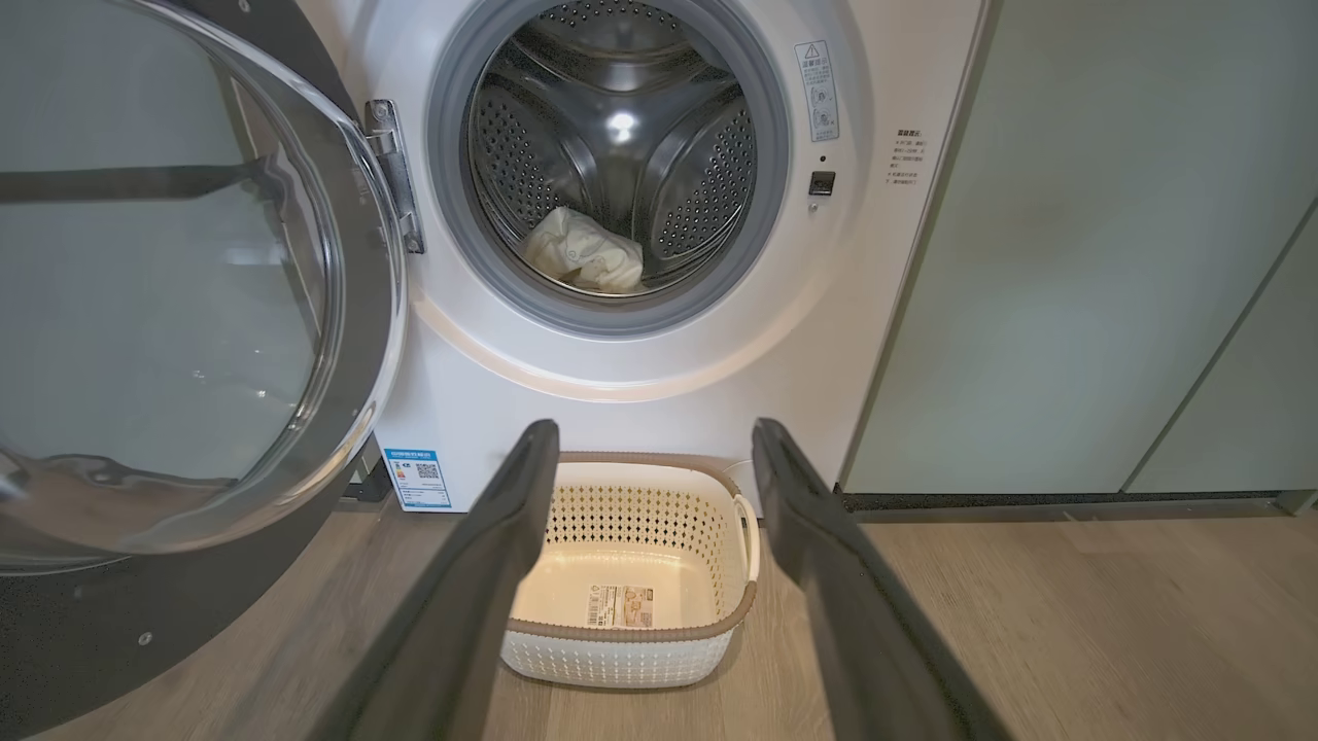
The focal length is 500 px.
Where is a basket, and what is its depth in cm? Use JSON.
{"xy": [633, 600], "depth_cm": 62.3}
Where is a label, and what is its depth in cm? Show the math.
Position in the image: (811, 53)
Edges: (809, 42), (828, 139)
Size in pixels = √((828 - 809)² + (139 - 42)²) = 99 px
Actual size ≈ 7.9 cm
Depth = focal length × actual size / size in pixels = 500 × 7.9 / 99 = 39.9 cm
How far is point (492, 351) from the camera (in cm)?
56.8
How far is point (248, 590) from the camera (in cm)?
34.7
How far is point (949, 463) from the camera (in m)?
0.652
